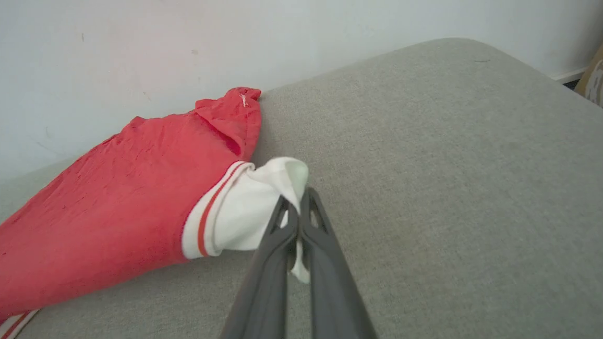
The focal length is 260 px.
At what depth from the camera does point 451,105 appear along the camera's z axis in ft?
0.90

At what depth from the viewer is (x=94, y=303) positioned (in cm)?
19.9

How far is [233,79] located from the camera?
493mm

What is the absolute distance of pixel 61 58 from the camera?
407 mm

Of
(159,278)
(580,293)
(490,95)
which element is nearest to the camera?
(580,293)

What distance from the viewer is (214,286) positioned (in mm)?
190

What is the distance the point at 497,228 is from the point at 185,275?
0.23 m

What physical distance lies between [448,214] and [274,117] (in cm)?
21.6

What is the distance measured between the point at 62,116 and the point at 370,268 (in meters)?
0.62

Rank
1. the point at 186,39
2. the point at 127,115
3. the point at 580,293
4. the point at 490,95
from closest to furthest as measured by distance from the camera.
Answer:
the point at 580,293, the point at 490,95, the point at 186,39, the point at 127,115

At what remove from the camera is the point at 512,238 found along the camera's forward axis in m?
0.17

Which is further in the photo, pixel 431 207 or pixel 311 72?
pixel 311 72

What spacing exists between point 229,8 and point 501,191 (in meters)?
0.44

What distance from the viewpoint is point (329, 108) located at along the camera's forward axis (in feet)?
1.01

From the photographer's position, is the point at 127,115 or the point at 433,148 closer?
the point at 433,148

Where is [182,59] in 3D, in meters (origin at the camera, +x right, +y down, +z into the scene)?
(-0.212, -0.196, 0.447)

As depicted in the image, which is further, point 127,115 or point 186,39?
point 127,115

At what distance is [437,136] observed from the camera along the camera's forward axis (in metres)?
0.25

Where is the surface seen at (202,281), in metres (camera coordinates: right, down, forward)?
(-0.074, 0.084, 0.194)

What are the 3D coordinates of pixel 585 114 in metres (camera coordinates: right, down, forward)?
(0.272, -0.052, 0.235)

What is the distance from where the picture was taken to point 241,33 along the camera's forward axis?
435 mm

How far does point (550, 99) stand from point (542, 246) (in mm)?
180

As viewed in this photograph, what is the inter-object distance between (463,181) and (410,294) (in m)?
0.10
